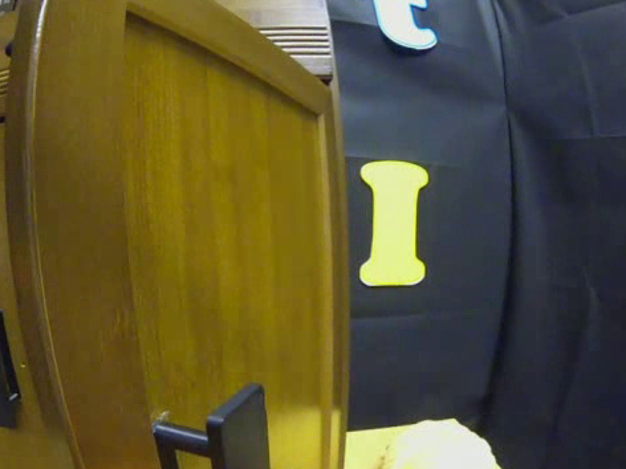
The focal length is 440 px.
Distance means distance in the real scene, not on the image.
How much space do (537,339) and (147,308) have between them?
1.018m

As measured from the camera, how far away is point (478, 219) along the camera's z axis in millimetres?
1007

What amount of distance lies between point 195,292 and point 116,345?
0.052 metres

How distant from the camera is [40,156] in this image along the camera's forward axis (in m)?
0.098

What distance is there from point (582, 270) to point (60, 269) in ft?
3.229

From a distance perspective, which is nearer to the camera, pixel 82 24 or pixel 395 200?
pixel 82 24

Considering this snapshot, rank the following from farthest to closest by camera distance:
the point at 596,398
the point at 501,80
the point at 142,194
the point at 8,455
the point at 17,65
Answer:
the point at 501,80
the point at 596,398
the point at 8,455
the point at 142,194
the point at 17,65

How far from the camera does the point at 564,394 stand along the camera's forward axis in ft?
2.621

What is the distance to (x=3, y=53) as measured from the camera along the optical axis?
0.293 metres

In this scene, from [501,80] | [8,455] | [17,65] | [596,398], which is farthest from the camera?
[501,80]

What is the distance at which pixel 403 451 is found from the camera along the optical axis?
0.514m

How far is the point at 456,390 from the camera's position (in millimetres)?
997

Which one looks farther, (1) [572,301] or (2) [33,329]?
(1) [572,301]

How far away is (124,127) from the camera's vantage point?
0.133 m

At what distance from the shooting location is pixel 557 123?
0.894 metres

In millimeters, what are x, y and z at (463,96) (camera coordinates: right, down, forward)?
(398, -415, 1015)

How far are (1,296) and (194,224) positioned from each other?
251 millimetres

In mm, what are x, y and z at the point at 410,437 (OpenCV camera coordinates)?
(150, 322, 534)

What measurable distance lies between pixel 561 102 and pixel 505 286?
1.828 feet

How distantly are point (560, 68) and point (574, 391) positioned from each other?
33.90 inches

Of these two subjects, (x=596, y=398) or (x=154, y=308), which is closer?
(x=154, y=308)

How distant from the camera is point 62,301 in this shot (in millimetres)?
105

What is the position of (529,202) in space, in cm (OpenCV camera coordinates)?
(55.5, -10.8, 99.0)
